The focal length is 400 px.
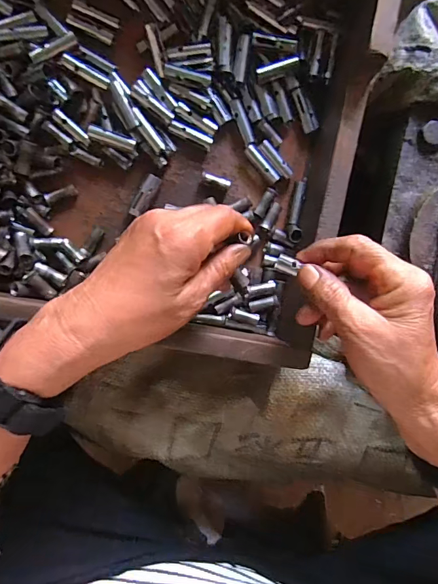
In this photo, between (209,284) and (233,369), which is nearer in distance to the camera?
(209,284)

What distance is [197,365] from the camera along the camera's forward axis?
0.373 metres

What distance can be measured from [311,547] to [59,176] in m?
0.552

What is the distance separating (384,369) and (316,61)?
0.254 metres

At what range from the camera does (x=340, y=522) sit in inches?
30.95

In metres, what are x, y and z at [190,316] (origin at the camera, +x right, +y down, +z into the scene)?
(-0.018, 0.016, 0.253)

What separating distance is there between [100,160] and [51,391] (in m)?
0.191

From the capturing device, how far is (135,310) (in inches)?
9.03

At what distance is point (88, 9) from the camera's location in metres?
0.324

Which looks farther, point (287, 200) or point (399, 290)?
point (287, 200)

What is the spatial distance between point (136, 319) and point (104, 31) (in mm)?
244

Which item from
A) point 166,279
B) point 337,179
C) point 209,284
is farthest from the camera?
point 337,179

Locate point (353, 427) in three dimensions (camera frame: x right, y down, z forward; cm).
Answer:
(12.1, 12.3, 35.7)

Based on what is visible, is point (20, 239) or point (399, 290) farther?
point (20, 239)

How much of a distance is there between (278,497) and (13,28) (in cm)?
79.8

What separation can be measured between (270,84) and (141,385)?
283 millimetres

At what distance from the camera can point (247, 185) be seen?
35.2cm

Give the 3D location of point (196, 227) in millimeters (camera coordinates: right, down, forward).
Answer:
(-13, -37, 237)

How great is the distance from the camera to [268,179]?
34.6 cm

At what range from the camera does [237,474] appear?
393mm

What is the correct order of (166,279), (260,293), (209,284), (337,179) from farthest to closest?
(260,293) → (337,179) → (209,284) → (166,279)

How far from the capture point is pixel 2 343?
0.246m

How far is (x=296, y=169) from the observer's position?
1.168ft
